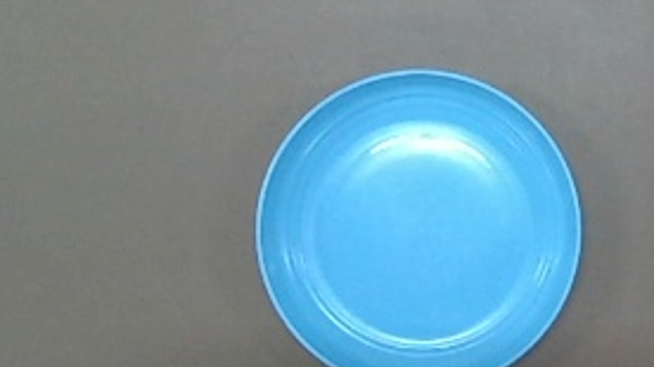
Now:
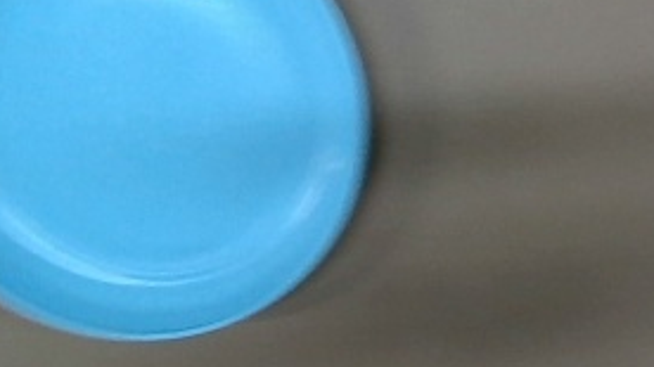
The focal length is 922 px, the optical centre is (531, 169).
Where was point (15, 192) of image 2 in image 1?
[327, 275]
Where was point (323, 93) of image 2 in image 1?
[548, 230]
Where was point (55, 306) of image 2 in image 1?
[341, 358]
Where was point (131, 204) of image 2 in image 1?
[404, 293]
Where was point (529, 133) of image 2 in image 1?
out of view
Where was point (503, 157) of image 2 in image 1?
out of view
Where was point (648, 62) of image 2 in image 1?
out of view
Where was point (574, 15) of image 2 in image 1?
out of view
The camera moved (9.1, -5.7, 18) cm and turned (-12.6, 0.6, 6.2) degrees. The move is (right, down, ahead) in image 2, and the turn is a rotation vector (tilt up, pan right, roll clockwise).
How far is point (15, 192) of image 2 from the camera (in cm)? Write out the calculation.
Same point in image 1: (327, 275)
Lens distortion: small
With the camera's turn undone = (327, 275) rotated by (12.6, -0.6, -6.2) degrees = (319, 94)
Disparity in x = 319 - 15 = 304 px
Pixels from centre = 319 - 531 = -212 px
Depth = (focal length × move right - pixels from centre × move ahead) / disparity = (922 × 9.1 - (-212) × 18) / 304 = (8390.2 - (-3816)) / 304 = 12206.2 / 304 = 40.2 cm
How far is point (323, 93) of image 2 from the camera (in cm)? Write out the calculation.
Same point in image 1: (548, 230)
Lens distortion: small
With the camera's turn undone = (548, 230) rotated by (12.6, -0.6, -6.2) degrees = (534, 25)
Disparity in x = 534 - 323 = 211 px
Pixels from centre = 534 - 531 = 3 px
Depth = (focal length × move right - pixels from centre × move ahead) / disparity = (922 × 9.1 - 3 × 18) / 211 = (8390.2 - 54) / 211 = 8336.2 / 211 = 39.5 cm
